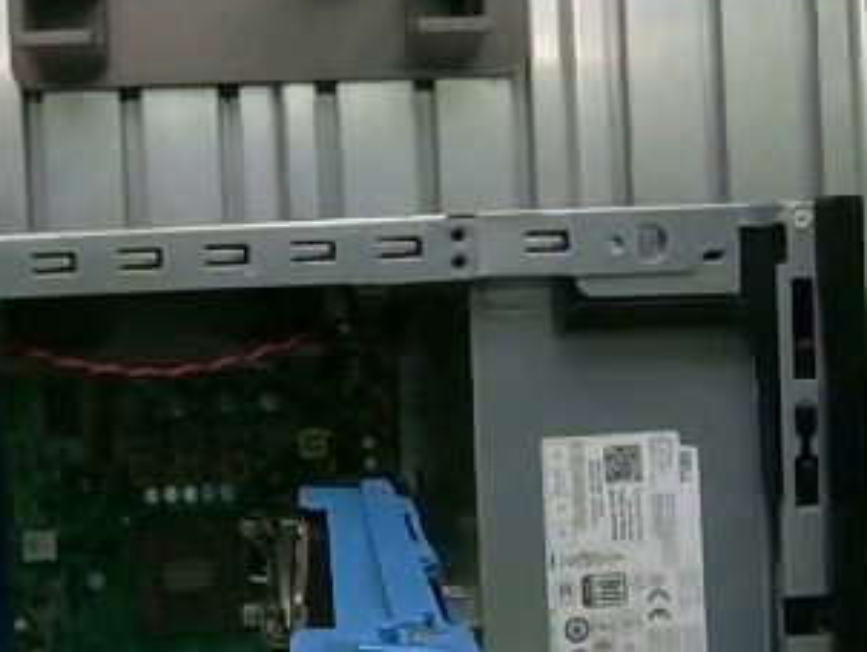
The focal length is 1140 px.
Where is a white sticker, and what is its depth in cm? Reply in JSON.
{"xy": [621, 495], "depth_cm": 30.7}
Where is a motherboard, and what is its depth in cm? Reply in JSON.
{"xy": [41, 561], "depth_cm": 44.8}
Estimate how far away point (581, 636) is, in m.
0.307
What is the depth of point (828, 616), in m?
0.298
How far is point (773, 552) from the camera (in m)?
0.304
